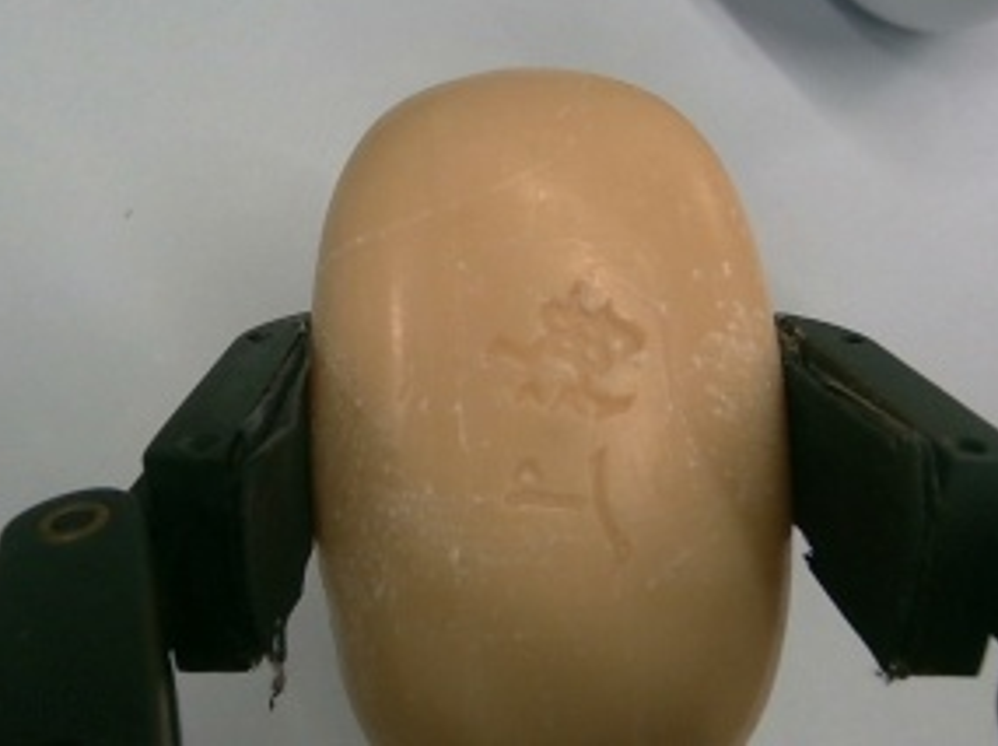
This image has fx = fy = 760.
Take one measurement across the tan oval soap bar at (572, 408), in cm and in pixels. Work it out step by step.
Physical size ~ 5.2 cm
Edges: (313, 408), (782, 408)
Apparent size = 782 - 313 = 469 px
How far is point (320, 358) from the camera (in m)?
0.09
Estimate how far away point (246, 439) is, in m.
0.07
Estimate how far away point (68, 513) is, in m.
0.07
